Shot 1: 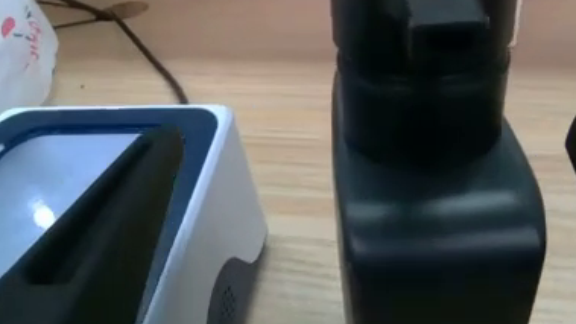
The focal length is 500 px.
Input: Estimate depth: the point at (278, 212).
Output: 23.5 centimetres
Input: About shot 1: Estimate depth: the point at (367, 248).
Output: 7.7 centimetres
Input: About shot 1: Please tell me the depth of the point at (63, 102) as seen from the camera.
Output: 36.0 centimetres
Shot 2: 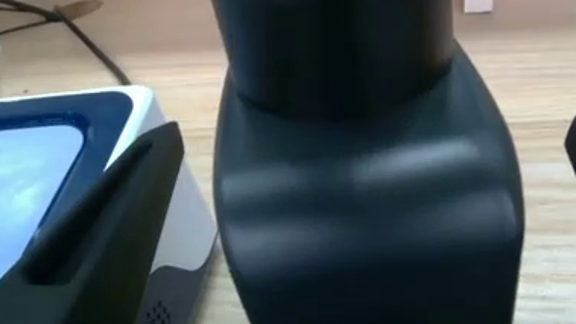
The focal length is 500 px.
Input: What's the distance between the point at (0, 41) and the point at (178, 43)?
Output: 16.8 centimetres
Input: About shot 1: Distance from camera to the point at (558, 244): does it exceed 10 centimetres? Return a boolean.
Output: true
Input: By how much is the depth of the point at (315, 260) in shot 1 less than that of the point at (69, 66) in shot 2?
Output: 15.5 centimetres
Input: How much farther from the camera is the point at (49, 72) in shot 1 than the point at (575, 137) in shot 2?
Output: 23.8 centimetres
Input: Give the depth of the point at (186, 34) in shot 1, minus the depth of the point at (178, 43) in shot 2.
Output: 6.5 centimetres
